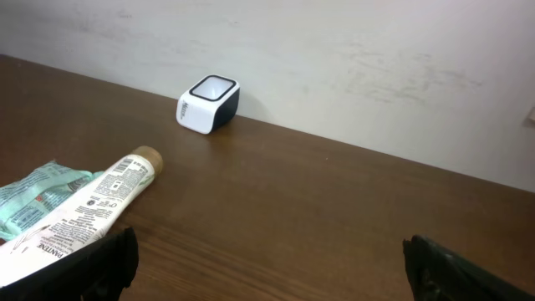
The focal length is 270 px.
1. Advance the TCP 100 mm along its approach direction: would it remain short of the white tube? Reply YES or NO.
YES
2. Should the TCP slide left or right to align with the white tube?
Left
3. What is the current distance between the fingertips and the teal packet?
Approx. 293 mm
